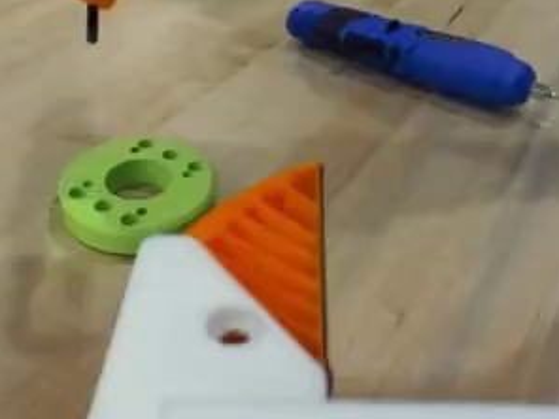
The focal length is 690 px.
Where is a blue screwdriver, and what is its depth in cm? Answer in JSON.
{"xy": [456, 67], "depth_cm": 51.9}
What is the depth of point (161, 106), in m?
0.498
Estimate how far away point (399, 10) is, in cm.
66.5
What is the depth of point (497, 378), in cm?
34.2
